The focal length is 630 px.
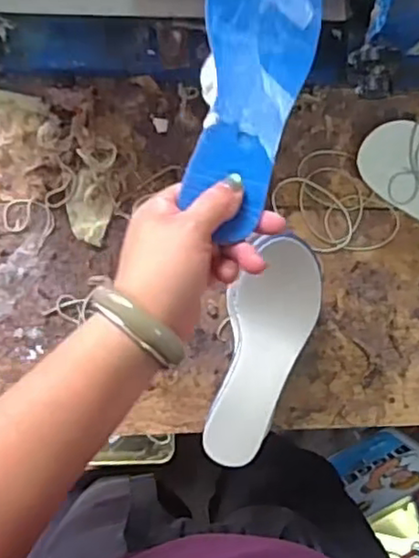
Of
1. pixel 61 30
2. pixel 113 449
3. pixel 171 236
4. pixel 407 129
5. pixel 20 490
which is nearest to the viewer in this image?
pixel 20 490

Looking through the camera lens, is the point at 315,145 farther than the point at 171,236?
Yes

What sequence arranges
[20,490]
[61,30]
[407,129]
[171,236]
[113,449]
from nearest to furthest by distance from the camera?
[20,490], [171,236], [61,30], [407,129], [113,449]

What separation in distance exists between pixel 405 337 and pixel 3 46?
47.7 centimetres

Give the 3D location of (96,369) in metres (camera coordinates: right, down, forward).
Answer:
(-0.064, 0.053, 0.368)

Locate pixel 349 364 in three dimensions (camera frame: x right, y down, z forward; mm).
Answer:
(148, 91, 652)

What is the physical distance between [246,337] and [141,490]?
161mm

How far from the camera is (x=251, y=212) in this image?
0.434 metres

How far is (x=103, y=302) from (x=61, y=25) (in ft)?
1.027

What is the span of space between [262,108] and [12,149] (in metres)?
0.292

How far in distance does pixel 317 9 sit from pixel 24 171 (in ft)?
1.058

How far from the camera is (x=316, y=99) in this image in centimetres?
65.1

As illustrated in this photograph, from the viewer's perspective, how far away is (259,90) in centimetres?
46.6

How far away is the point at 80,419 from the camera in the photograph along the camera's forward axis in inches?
14.48

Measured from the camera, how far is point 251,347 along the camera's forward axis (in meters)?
0.572

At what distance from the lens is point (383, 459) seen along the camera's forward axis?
3.844 feet

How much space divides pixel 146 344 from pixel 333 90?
38.9cm

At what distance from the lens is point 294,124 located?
2.155ft

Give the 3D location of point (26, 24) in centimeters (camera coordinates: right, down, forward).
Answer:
(-15.3, -21.5, 58.2)

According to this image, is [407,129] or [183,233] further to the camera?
[407,129]

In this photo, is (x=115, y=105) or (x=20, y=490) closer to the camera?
(x=20, y=490)

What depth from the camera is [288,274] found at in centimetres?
55.6

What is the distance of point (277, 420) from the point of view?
2.102 feet
